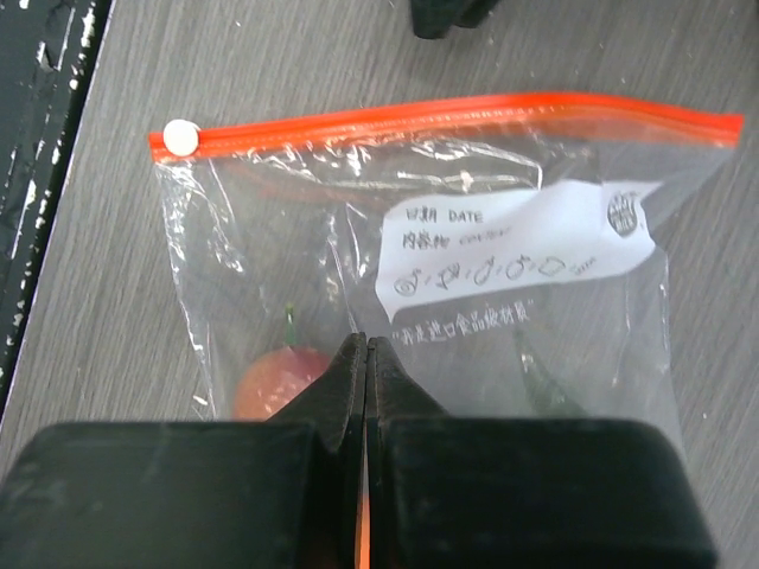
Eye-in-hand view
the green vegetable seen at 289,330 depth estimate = 25.0cm
